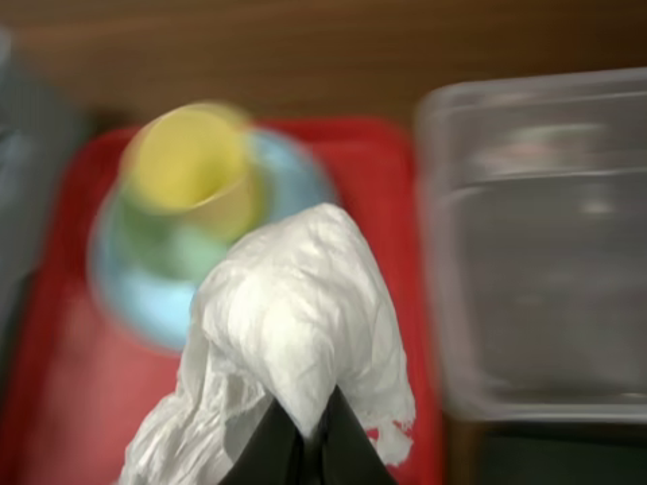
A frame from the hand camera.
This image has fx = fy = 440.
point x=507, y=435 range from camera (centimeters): 27.9
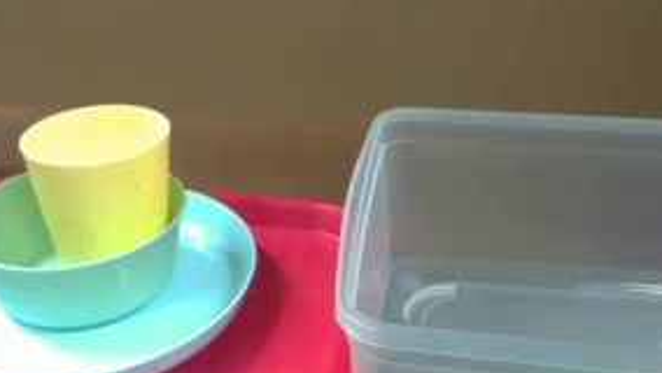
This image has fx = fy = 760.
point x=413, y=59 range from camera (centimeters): 60.1
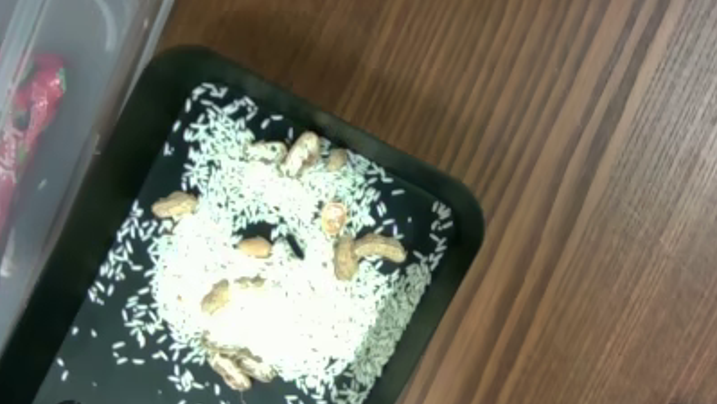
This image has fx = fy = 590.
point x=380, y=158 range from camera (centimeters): 30.9
